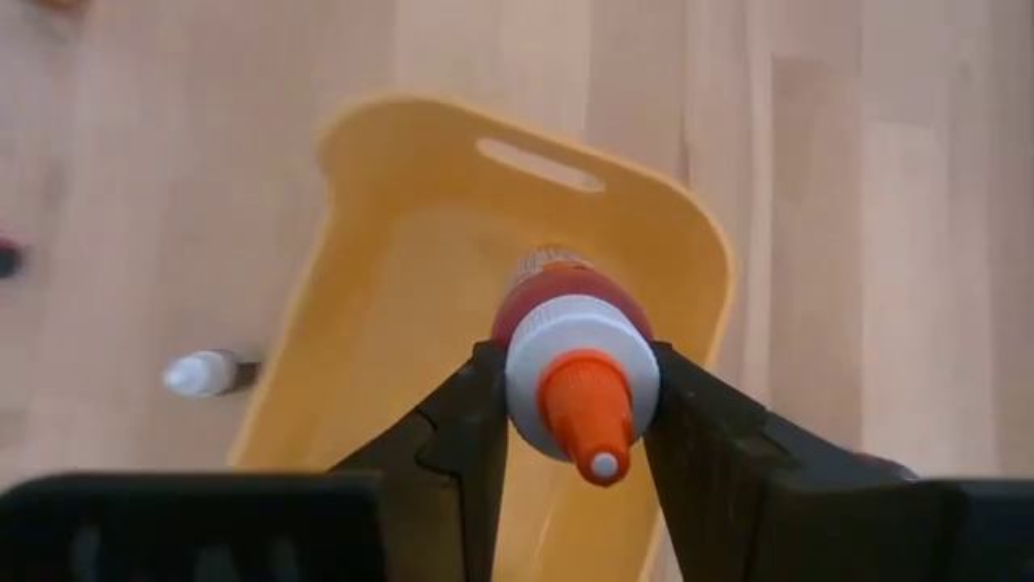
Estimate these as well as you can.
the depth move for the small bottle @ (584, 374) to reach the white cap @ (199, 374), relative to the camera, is farther
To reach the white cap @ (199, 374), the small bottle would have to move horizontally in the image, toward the left.
